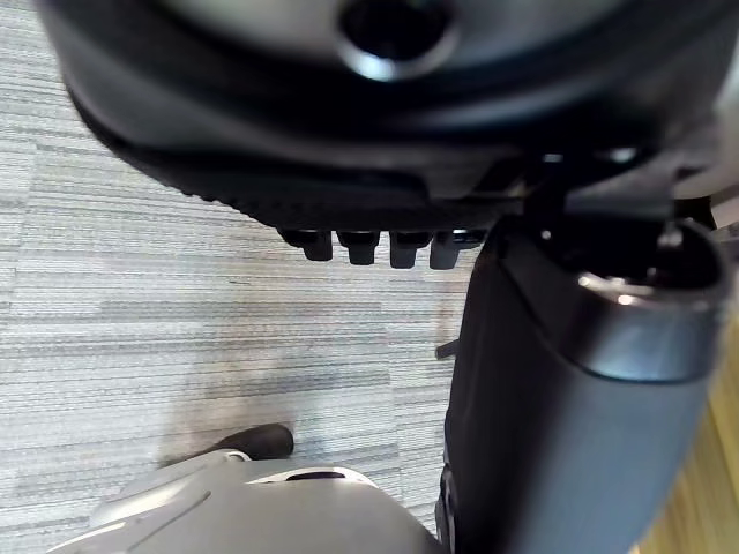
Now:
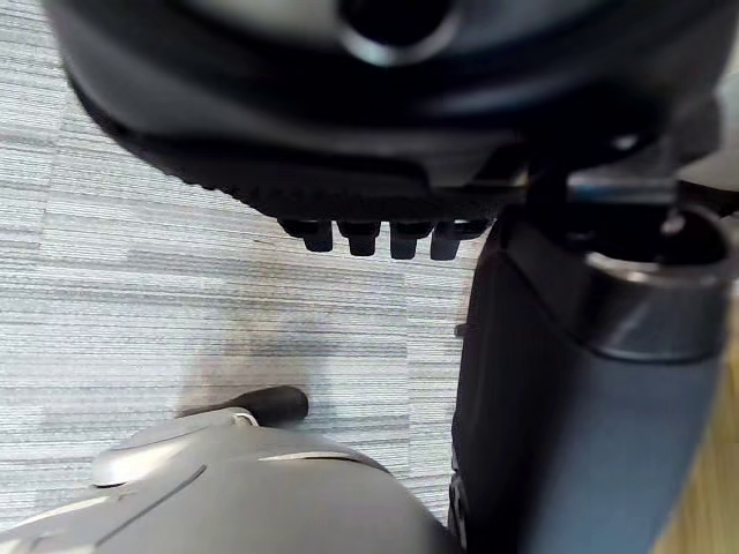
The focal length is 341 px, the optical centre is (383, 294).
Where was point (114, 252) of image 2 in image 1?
[88, 305]
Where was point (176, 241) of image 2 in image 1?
[150, 289]
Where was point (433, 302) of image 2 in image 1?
[412, 327]
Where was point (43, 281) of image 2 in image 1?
[15, 339]
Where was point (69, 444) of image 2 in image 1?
[46, 507]
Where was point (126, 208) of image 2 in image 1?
[98, 261]
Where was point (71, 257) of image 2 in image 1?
[43, 314]
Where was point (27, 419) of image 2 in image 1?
[1, 484]
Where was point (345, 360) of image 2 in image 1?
[329, 393]
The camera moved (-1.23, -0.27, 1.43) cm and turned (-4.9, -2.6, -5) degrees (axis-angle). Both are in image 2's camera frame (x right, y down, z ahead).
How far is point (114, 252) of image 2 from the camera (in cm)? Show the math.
Same point in image 1: (88, 305)
Lens distortion: small
Corrected for the turn = (88, 305) rotated by (4.9, 2.6, 5) degrees = (114, 252)
Shift in x = 114 - 114 = 0 px, too small to triangulate
Estimated depth ≈ 48.3 cm
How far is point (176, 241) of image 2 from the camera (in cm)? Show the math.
Same point in image 1: (150, 289)
Lens distortion: small
Corrected for the turn = (150, 289) rotated by (4.9, 2.6, 5) degrees = (173, 241)
Shift in x = 173 - 176 = -3 px, too small to triangulate
Estimated depth ≈ 50.9 cm
